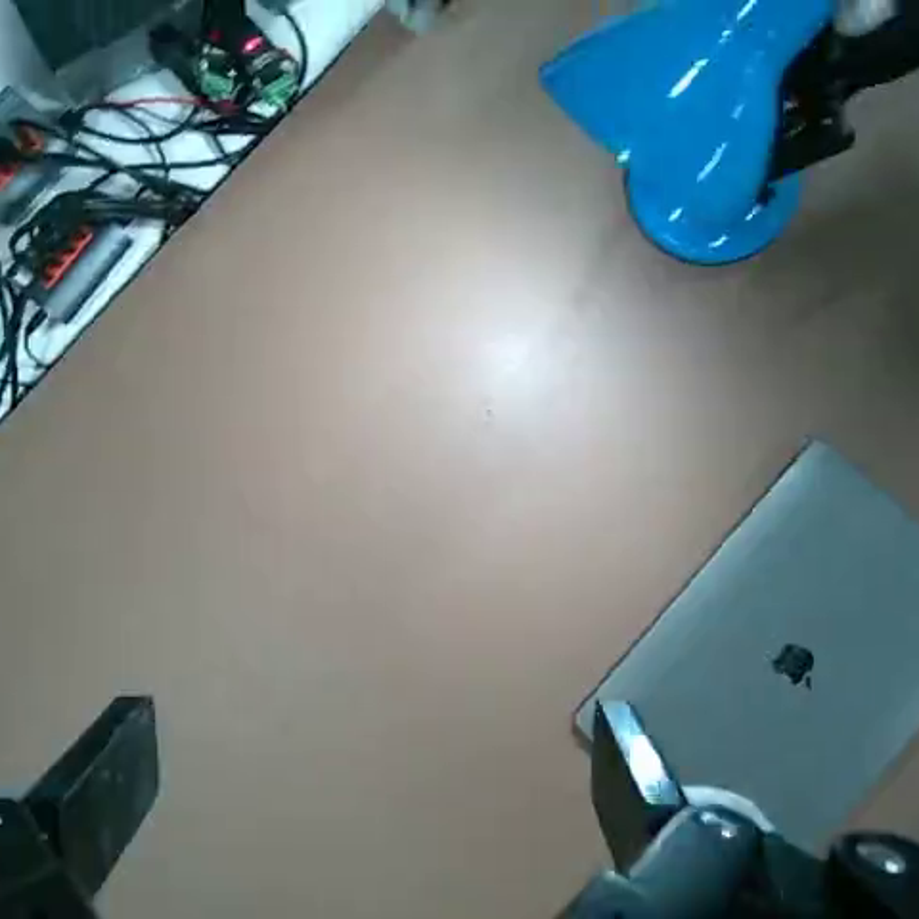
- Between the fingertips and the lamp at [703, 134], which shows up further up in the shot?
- the lamp at [703, 134]
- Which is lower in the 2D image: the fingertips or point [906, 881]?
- point [906, 881]
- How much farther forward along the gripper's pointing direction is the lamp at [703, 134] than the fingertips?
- approximately 16.9 cm
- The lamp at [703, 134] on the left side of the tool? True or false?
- false
